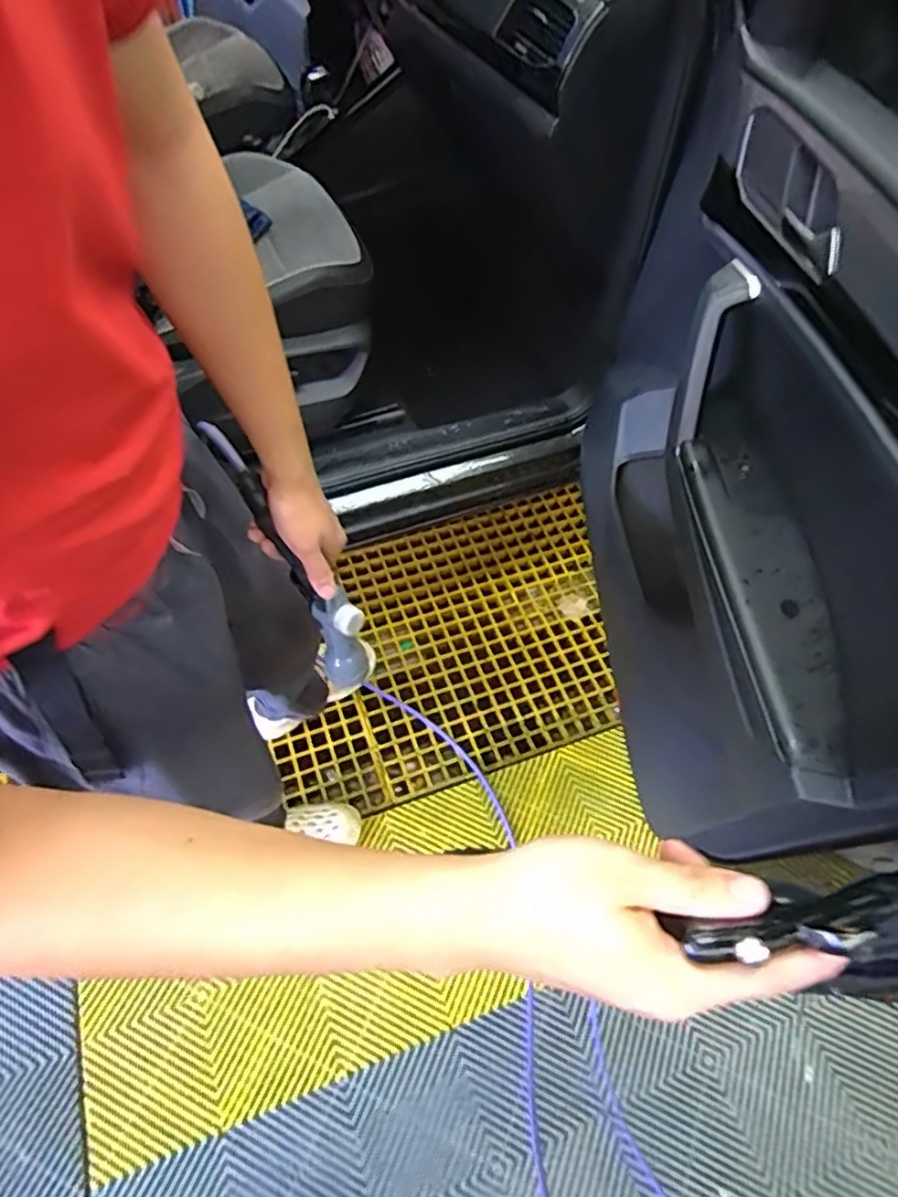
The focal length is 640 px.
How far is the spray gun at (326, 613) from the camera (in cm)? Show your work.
Edge pixels: (208, 423), (350, 694)
True span ≈ 32.2 cm
Apparent span = √((350 − 208)² + (694 − 423)²) = 306 px
Distance from the camera = focal length × true span / apparent span = 640 × 32.2 / 306 = 67.3 cm
